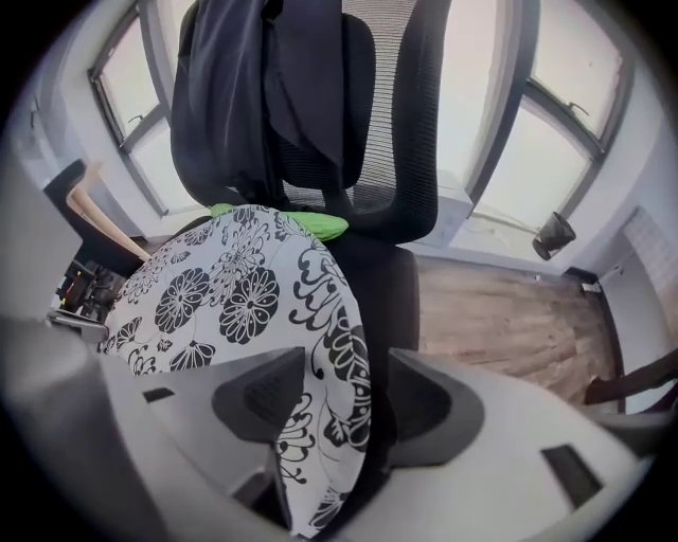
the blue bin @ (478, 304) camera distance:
No blue bin in view.
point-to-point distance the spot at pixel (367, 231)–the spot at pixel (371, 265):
4.6 cm.
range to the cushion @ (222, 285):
15.8 cm.
